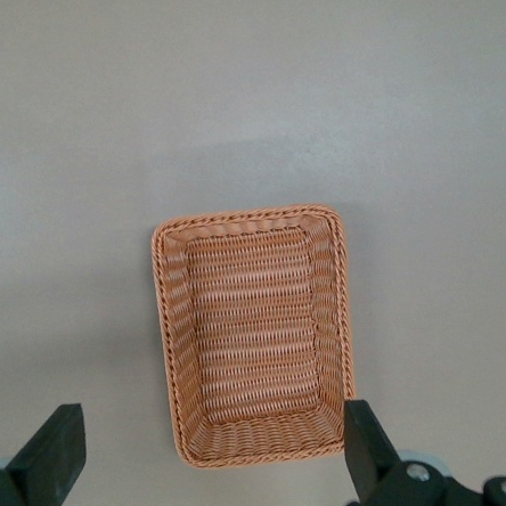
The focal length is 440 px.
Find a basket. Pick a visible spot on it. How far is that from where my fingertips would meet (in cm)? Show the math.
Where the fingertips would meet: pixel (215, 409), depth ≈ 16.4 cm
Basket: pixel (250, 282), depth ≈ 62.4 cm
Ahead = object depth - fingertip depth = 62.4 - 16.4 = 46.0 cm
Right of the fingertips ≈ 1.9 cm
Down from the fingertips ≈ -1.3 cm
Total distance = √(ahead² + right² + down²) = √(46.0² + 1.9² + (-1.3)²) = 46.1 cm
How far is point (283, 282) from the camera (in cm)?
62.5
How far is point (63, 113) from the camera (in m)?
0.594
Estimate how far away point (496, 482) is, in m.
0.099
